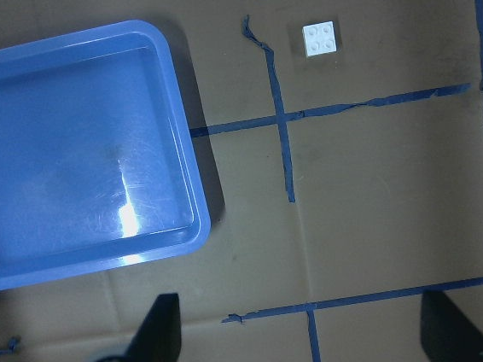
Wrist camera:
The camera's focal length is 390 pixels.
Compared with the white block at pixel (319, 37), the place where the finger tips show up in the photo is lower.
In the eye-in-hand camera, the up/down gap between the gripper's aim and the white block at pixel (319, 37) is 162 mm up.
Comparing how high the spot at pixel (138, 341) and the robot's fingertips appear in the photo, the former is lower.
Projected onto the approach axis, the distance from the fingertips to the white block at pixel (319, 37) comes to 282 mm.
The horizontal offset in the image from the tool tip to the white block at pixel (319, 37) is 42 mm right.
